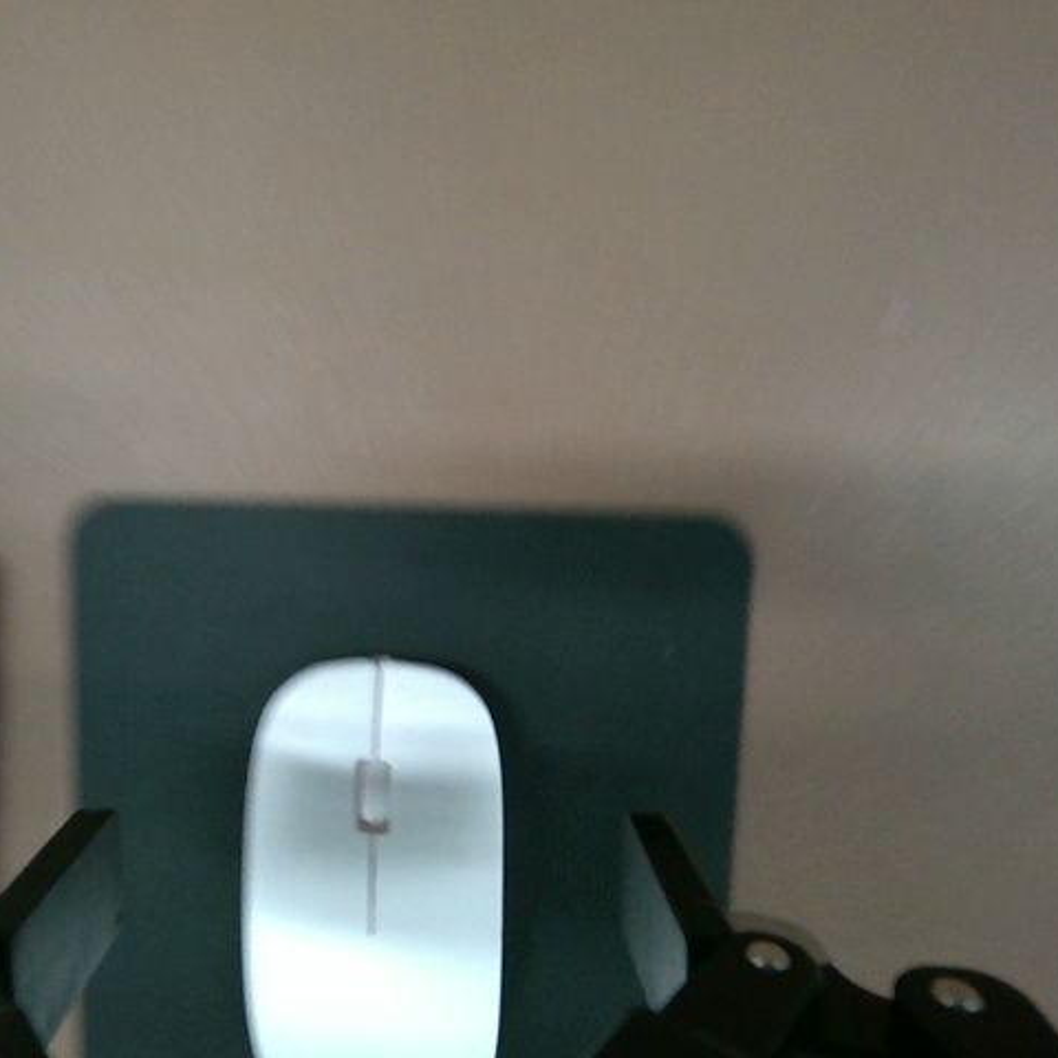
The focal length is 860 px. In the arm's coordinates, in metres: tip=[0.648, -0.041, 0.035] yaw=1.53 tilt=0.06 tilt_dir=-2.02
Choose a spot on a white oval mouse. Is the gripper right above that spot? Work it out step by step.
White oval mouse: pixel (371, 838)
Where the gripper would land: (384, 814)
Offset right in the picture ≈ -0.003 m
Offset up in the picture ≈ -0.006 m
Picture right, in the arm's axes = (cos(yaw), sin(yaw)) = (cos(1.53), sin(1.53)) = (0.041, 0.999)
Picture up, in the arm's axes = (-sin(yaw), cos(yaw)) = (-0.999, 0.041)
Move = offset right * picture right + offset up * picture up = -0.003 * (0.041, 0.999) + (-0.006) * (-0.999, 0.041) = (0.006, -0.003) m
Goal = tip + move = (0.648, -0.041) + (0.006, -0.003) = (0.654, -0.044) m
Distance to move = sqrt(0.006^2 + (-0.003)^2) = 0.007 m
Lined up (within 0.02 m)? 0.007 < 0.02, so yes
